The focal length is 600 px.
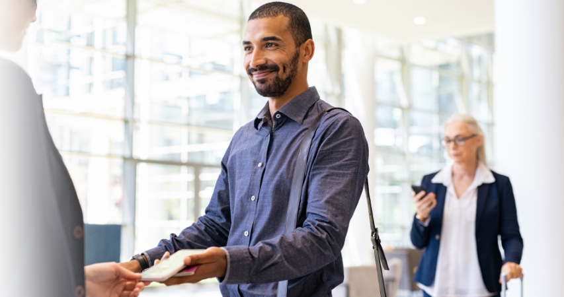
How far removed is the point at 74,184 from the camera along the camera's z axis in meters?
1.18

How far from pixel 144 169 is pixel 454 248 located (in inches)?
326

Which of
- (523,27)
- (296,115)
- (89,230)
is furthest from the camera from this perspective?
(89,230)

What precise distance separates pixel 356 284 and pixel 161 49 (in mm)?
6355

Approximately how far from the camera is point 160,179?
11430 mm

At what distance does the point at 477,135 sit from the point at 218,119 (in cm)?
878

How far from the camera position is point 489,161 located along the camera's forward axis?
19.5m

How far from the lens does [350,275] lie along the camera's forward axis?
23.2 feet

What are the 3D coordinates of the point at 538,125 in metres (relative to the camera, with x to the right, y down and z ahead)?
(2.04, -0.19, 4.75)

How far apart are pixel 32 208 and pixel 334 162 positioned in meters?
0.96

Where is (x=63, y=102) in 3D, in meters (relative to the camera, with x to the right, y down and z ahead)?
(-3.65, -0.77, 9.99)

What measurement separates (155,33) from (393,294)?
259 inches

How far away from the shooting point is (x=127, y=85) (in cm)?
1070

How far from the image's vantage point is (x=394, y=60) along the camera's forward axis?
1655 cm

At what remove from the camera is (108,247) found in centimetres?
970

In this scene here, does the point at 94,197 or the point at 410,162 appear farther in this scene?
the point at 410,162

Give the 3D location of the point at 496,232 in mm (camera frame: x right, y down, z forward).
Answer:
(1330, 522, 3695)

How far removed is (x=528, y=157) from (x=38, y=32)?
26.6 ft

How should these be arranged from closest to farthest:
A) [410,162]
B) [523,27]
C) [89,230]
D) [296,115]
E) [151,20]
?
1. [296,115]
2. [523,27]
3. [89,230]
4. [151,20]
5. [410,162]

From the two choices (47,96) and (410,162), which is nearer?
(47,96)

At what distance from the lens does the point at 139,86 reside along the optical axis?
11.0m

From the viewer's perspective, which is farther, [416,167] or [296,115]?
[416,167]

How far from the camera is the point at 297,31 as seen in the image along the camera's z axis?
6.65 feet
